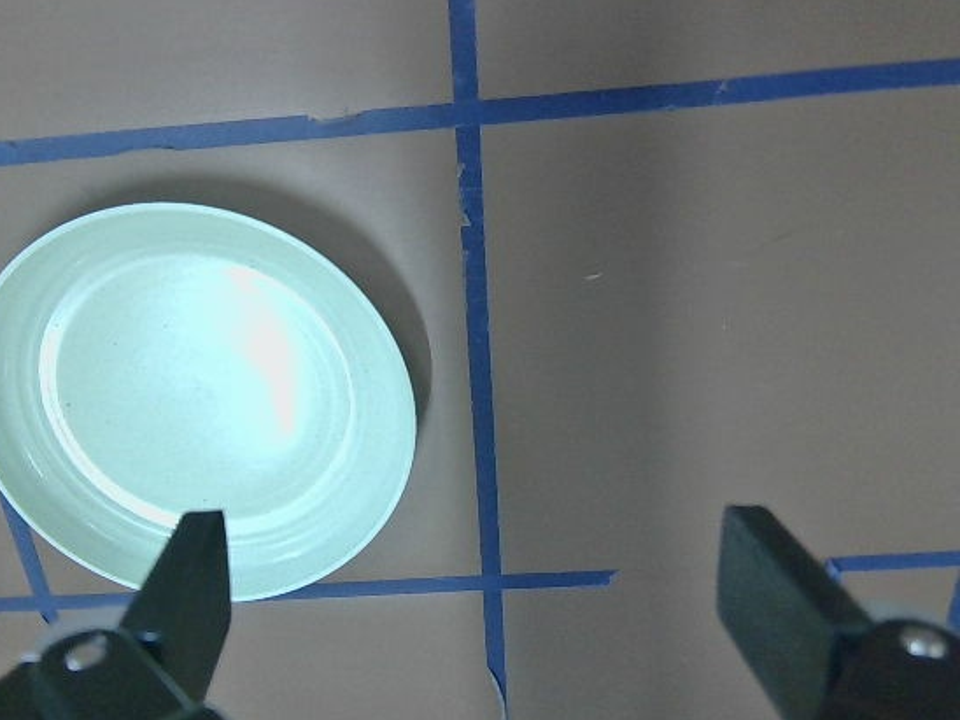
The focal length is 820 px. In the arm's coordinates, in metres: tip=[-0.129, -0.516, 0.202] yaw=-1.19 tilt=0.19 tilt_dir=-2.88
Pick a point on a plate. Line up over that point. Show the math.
Plate: pixel (172, 358)
Spot straight below the gripper: (459, 239)
Gap right in the picture ≈ -0.129 m
Gap up in the picture ≈ -0.052 m
Picture right, in the arm's axes = (cos(yaw), sin(yaw)) = (cos(-1.19), sin(-1.19)) = (0.372, -0.928)
Picture up, in the arm's axes = (-sin(yaw), cos(yaw)) = (0.928, 0.372)
Move = gap right × picture right + gap up × picture up = -0.129 × (0.372, -0.928) + (-0.052) × (0.928, 0.372) = (-0.096, 0.100) m
New position = tip + move = (-0.129, -0.516) + (-0.096, 0.100) = (-0.225, -0.416) m
Distance to move = √((-0.096)² + 0.100²) = 0.139 m
Lined up to begin with (within 0.02 m)? 0.139 ≥ 0.02, so no
